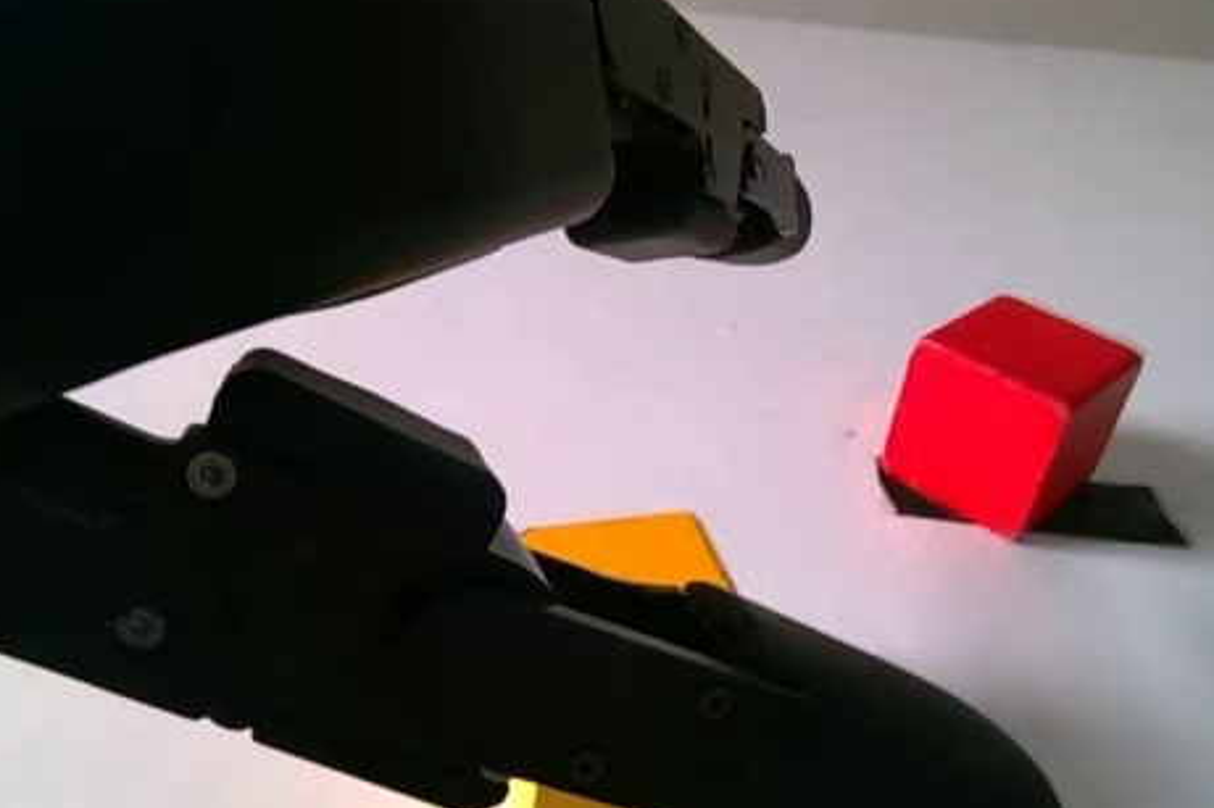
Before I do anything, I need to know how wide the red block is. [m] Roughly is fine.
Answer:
About 0.06 metres.
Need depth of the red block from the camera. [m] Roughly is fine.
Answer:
About 0.27 metres.
